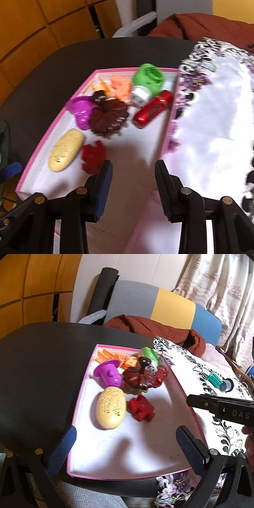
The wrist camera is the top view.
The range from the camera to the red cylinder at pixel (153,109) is 19.9 centimeters.
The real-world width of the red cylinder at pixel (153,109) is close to 2.4 centimeters.
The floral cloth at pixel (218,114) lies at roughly 19.5 centimeters from the camera.
